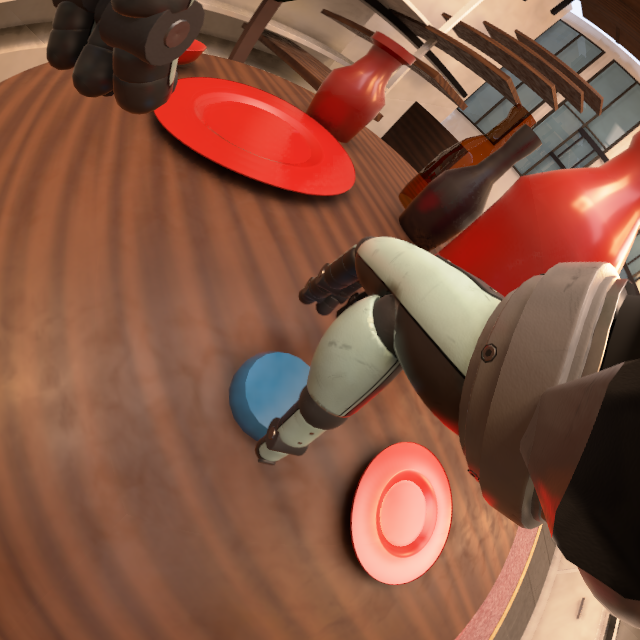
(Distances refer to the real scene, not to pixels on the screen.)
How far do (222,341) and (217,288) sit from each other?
47mm

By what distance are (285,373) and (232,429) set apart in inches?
2.15

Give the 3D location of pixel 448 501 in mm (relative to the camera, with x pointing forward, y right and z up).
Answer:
(239, 135, -191)

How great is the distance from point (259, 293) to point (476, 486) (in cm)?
35.5

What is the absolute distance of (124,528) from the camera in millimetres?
108

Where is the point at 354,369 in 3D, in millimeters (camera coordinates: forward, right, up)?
(92, 11, -16)

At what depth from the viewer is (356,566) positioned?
0.170 meters

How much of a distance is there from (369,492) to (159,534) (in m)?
0.158

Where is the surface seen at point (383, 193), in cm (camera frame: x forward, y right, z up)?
(52.8, 12.7, 25.4)

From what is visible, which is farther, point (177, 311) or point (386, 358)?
point (177, 311)

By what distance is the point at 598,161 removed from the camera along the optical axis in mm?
1870

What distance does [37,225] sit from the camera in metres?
0.144

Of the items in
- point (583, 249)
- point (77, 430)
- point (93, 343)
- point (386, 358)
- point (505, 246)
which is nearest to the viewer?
point (386, 358)

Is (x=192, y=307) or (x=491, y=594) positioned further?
(x=491, y=594)

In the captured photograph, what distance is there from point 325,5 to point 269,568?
9.118 feet

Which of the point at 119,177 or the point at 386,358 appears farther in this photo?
the point at 119,177

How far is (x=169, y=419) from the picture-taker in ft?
0.521

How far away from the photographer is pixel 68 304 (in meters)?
0.146

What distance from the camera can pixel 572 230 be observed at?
0.626 feet

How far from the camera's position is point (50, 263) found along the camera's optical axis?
145 millimetres

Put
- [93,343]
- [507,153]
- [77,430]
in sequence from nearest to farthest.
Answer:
[77,430], [93,343], [507,153]

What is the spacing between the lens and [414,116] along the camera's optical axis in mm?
1367

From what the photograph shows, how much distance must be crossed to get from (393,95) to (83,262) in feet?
11.866
